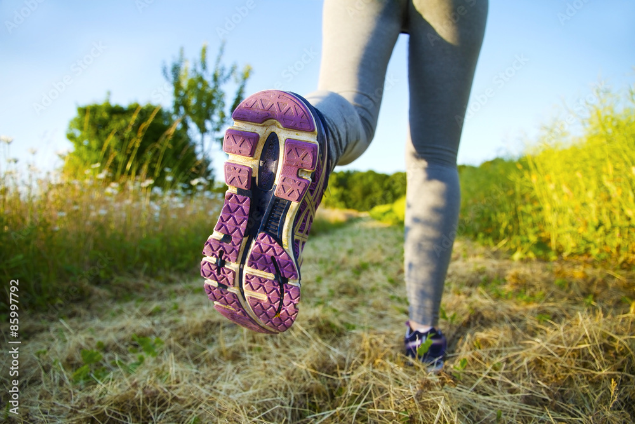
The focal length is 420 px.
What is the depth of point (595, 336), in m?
0.55
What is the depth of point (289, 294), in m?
0.46
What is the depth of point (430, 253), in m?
0.56
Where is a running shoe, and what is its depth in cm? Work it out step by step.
Position in the image: (265, 210)
Opposite edges: (248, 328), (286, 91)
Size in the image = √((286 - 248)² + (328 - 91)²) = 240 px
True size ≈ 26.0 cm
Depth = focal length × true size / size in the image = 420 × 26.0 / 240 = 45.5 cm
